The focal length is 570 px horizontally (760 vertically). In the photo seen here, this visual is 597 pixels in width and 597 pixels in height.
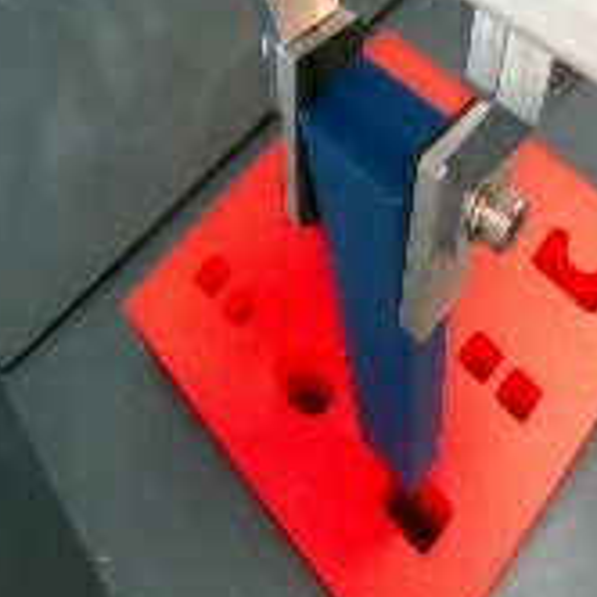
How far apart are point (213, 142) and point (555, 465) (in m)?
0.291

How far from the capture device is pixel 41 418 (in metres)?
0.373

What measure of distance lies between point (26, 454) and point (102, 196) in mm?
139

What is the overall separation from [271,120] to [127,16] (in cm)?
11.5

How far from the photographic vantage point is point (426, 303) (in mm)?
134

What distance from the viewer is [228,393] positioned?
0.304 m

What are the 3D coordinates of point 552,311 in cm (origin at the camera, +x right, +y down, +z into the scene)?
(13.6, 0.5, 29.5)

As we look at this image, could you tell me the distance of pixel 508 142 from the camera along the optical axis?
4.18 inches

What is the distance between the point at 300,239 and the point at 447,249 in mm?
222

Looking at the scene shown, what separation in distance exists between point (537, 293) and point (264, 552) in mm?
187

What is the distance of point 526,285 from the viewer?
30.3 centimetres

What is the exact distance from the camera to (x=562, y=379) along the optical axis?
10.94 inches

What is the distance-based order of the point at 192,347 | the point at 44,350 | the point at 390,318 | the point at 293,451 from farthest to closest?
the point at 44,350, the point at 192,347, the point at 293,451, the point at 390,318

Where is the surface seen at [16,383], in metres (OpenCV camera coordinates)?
(-0.190, 0.043, 0.388)

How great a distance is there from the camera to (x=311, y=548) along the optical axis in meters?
0.263

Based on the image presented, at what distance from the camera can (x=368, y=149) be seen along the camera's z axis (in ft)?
0.420

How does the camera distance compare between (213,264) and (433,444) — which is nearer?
(433,444)

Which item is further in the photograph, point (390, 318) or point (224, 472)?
point (224, 472)

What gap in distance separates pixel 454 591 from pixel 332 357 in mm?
110

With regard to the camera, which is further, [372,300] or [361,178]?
[372,300]

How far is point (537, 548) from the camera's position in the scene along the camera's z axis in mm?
292

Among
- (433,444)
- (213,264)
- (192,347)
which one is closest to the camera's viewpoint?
(433,444)

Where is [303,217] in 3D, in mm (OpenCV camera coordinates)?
(2, -17, 158)
